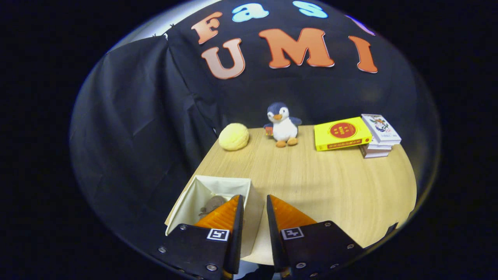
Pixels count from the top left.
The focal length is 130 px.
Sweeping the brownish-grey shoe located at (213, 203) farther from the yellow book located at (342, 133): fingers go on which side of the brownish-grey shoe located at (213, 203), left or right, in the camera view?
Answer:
right
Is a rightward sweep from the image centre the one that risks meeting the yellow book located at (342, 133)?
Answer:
yes
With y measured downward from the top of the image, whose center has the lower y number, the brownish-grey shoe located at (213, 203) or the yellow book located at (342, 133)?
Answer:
the yellow book
